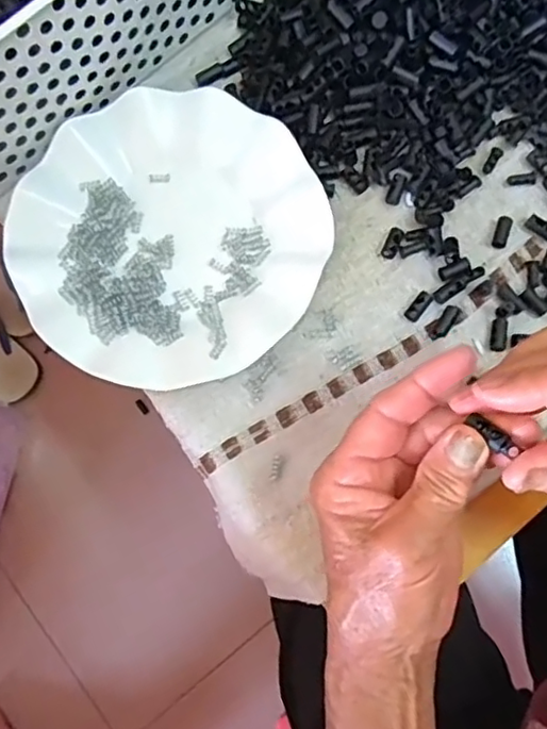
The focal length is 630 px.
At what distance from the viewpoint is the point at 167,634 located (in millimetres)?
841

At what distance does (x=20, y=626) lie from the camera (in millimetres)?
811

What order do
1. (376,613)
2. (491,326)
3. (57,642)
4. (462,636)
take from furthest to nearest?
(57,642)
(462,636)
(491,326)
(376,613)

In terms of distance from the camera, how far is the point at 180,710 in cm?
81.4

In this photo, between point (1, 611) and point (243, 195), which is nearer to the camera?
point (243, 195)

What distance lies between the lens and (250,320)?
0.368 meters

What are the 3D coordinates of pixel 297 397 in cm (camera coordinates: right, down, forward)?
(1.4, 1.9, 37.3)

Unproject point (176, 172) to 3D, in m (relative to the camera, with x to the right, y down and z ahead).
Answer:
(-0.061, -0.121, 0.399)

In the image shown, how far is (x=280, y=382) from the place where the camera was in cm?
37.5

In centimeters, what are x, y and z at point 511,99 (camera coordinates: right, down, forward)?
(15.0, -16.7, 39.8)

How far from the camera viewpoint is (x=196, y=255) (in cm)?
38.8

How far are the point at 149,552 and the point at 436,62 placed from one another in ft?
2.323

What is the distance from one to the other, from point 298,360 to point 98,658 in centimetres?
62.2

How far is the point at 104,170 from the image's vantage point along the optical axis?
401mm

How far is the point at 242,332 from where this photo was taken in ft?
1.197

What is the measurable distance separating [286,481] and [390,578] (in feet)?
0.359

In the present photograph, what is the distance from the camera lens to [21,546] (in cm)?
83.4

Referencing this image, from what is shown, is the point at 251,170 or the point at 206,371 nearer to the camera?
the point at 206,371

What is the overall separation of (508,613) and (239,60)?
45.3 cm

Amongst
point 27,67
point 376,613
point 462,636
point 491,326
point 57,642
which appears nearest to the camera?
point 376,613

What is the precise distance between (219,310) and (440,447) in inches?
6.41
